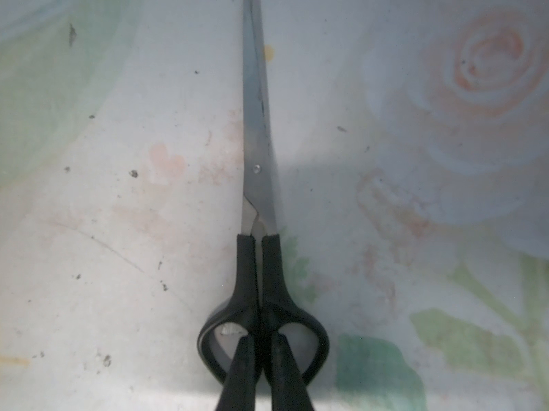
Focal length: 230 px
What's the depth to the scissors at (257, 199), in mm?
It's about 95 mm away.
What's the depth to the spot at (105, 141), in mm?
It's about 94 mm away.
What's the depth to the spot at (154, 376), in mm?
It's about 95 mm away.
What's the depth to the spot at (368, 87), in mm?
It's about 96 mm away.
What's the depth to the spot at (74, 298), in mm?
It's about 94 mm away.
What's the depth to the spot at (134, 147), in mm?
It's about 94 mm away.
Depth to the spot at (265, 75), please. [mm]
The depth is 95 mm.
